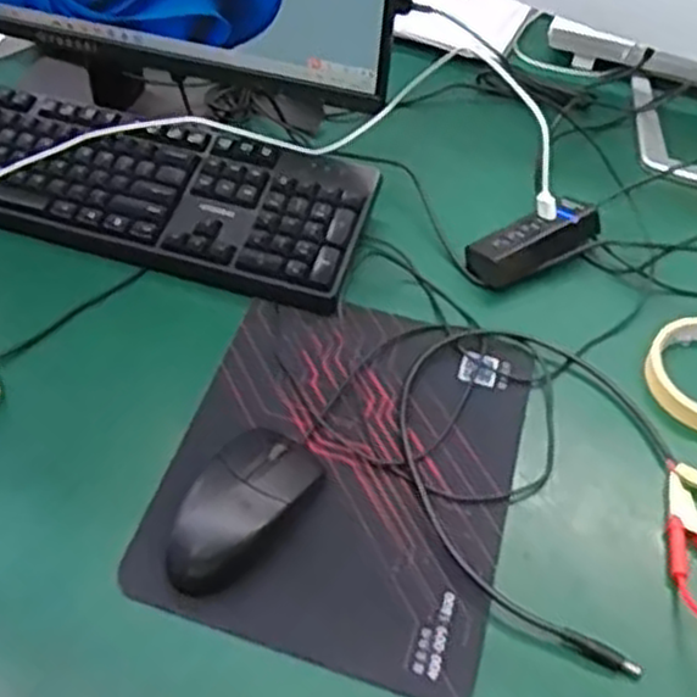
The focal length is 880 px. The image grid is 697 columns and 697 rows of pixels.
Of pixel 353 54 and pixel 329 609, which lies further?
pixel 353 54

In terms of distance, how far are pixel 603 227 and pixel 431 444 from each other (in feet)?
0.812

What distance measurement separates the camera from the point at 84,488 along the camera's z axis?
57.7 cm

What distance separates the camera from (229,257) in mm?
669

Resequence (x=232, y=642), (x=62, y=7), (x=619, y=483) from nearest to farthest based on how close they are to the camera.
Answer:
(x=232, y=642) → (x=619, y=483) → (x=62, y=7)

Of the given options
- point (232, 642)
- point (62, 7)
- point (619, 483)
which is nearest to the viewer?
point (232, 642)

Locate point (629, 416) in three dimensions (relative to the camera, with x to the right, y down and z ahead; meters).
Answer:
(0.193, 0.045, 0.634)

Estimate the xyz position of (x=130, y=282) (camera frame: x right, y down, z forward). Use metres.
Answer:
(-0.174, -0.053, 0.689)

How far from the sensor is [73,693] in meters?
0.498

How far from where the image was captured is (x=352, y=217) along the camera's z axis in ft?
2.238

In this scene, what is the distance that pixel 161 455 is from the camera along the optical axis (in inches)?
23.30

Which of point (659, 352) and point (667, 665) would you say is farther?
point (659, 352)

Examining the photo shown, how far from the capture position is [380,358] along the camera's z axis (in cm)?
64.2

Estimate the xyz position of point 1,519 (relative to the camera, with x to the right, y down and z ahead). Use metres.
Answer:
(-0.219, 0.107, 0.557)

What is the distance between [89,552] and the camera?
549 mm

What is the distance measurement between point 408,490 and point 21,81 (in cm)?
59.8

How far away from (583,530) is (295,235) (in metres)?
0.291

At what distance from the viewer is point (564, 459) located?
23.89 inches

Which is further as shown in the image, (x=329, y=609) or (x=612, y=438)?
(x=612, y=438)

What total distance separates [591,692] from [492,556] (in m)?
0.087

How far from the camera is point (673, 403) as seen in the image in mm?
637

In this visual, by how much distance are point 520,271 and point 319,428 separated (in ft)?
0.690

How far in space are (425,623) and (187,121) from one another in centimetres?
44.3
